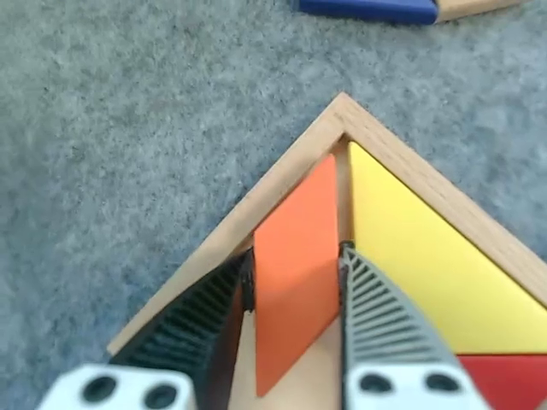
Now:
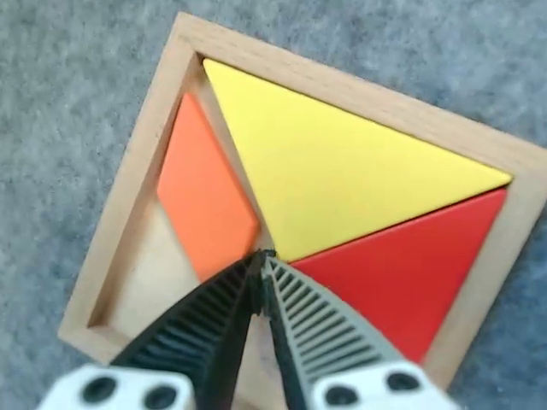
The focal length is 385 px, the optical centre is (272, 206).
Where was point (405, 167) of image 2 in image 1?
[509, 312]
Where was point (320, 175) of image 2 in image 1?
[427, 289]
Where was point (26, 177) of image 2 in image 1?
[129, 177]
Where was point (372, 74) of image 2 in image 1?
[496, 211]
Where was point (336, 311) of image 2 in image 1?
on the gripper
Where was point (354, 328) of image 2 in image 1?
on the gripper
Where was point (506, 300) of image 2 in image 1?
out of view
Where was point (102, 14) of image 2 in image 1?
[262, 59]
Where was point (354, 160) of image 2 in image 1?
[464, 287]
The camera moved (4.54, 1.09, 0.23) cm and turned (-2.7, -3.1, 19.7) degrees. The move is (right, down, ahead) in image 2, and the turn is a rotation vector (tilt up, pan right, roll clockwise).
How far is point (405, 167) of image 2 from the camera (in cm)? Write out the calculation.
Same point in image 1: (509, 312)
Lens distortion: small
Without the rotation = (509, 312) rotated by (2.7, 3.1, -19.7) degrees = (556, 205)
Parallax in x = 556 - 405 = 151 px
Pixels from centre = 556 - 272 = 284 px
Depth = (focal length * move right - pixels from centre * move ahead) / parallax = (385 * 4.54 - 284 * 0.23) / 151 = (1747.9 - 65.32) / 151 = 1682.58 / 151 = 11.1 cm
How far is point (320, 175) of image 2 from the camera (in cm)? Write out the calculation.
Same point in image 1: (427, 289)
Lens distortion: small
Without the rotation = (427, 289) rotated by (2.7, 3.1, -19.7) degrees = (467, 211)
Parallax in x = 467 - 320 = 147 px
Pixels from centre = 467 - 272 = 195 px
Depth = (focal length * move right - pixels from centre * move ahead) / parallax = (385 * 4.54 - 195 * 0.23) / 147 = (1747.9 - 44.85) / 147 = 1703.05 / 147 = 11.6 cm
